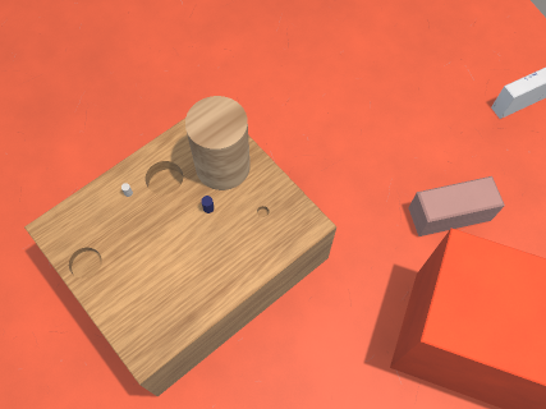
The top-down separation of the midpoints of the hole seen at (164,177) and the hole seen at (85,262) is 7 cm.
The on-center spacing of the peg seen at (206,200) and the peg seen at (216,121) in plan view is 3 cm.
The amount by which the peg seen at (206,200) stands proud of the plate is 1 cm.
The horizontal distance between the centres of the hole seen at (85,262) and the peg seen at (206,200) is 8 cm.
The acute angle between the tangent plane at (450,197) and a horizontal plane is 0 deg.
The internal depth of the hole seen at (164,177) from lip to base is 1 cm.
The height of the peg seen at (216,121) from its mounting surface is 5 cm.
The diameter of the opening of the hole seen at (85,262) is 2 cm.
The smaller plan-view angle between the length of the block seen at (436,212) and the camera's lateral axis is 13 deg.
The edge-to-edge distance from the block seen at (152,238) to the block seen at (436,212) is 7 cm.
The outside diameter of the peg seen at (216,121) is 3 cm.
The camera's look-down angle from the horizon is 65 deg.
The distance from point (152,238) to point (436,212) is 19 cm.
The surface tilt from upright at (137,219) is 90 deg.
